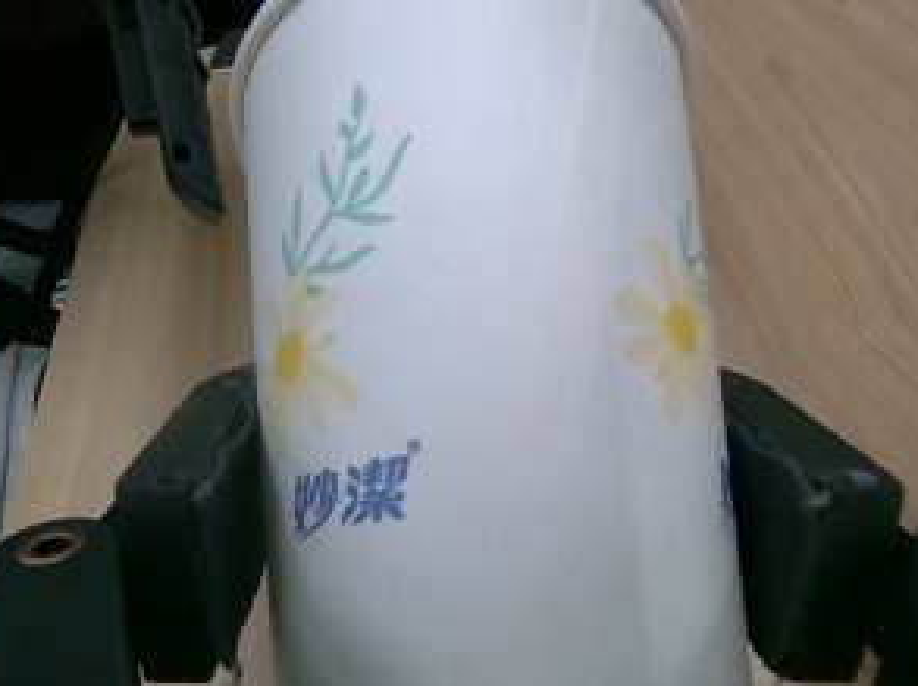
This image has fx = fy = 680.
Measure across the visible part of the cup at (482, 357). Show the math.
Actual size: about 5.1 cm
Edge pixels: (258, 377), (711, 338)
Size in the image = sqrt((711 - 258)^2 + (377 - 338)^2) = 455 px
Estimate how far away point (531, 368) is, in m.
0.065
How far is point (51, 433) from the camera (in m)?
0.264
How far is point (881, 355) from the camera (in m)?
0.221
